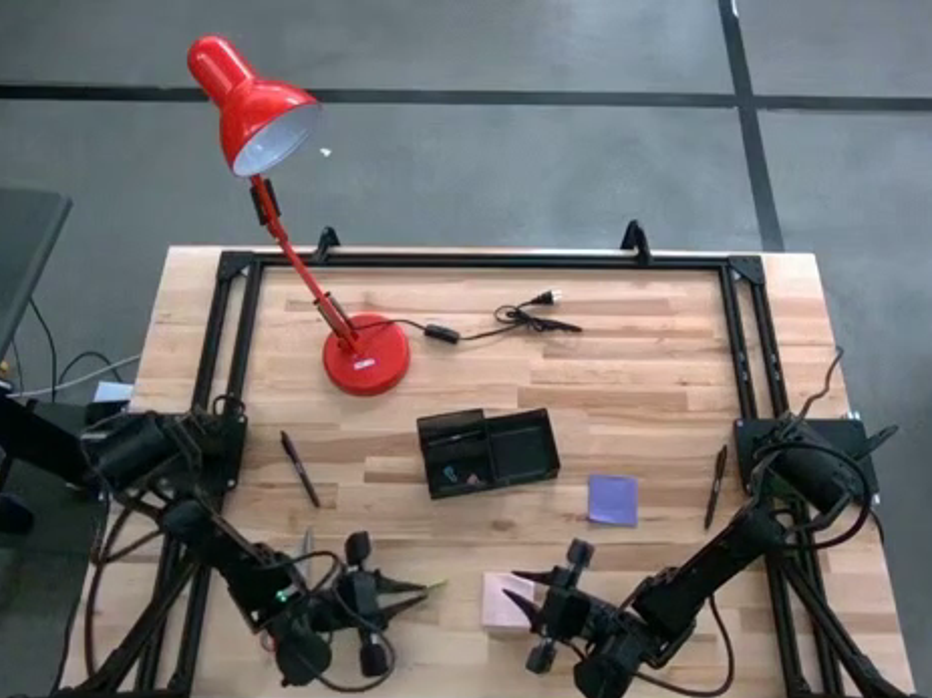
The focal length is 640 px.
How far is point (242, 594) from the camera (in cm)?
77.9
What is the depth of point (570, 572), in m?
0.877
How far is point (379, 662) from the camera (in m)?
0.824
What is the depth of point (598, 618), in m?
0.821
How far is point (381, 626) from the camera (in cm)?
85.3
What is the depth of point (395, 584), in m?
0.890
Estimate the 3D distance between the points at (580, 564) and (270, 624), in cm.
40.2
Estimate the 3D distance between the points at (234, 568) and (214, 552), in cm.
4.7
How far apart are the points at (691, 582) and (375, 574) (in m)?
0.417
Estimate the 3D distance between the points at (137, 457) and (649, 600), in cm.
59.6
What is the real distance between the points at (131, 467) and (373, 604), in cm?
33.6
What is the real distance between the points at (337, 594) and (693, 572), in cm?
44.7
